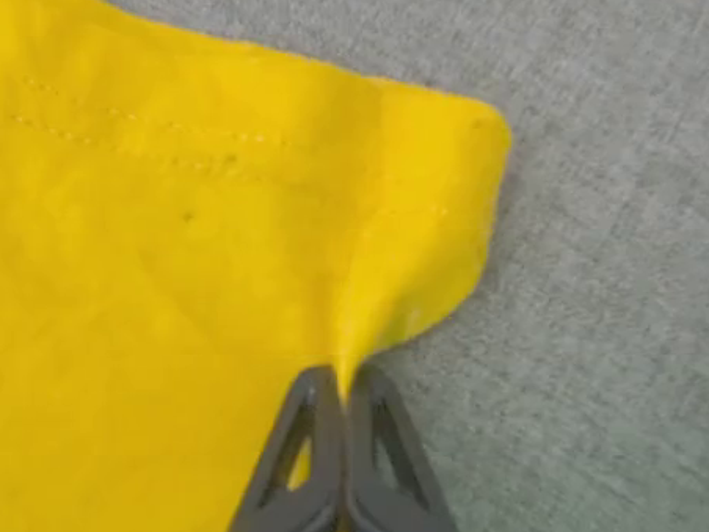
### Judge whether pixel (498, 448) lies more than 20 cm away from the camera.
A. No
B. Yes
A

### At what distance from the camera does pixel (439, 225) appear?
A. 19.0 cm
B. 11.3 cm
B

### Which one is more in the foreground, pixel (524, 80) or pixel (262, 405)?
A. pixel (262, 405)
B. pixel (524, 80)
A

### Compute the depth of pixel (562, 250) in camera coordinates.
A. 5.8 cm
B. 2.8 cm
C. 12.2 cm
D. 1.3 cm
C

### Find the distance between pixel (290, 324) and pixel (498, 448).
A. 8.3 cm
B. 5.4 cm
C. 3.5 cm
C

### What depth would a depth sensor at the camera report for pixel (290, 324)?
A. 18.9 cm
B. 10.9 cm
B

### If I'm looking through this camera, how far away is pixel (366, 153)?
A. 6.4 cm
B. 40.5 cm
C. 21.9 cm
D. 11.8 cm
D

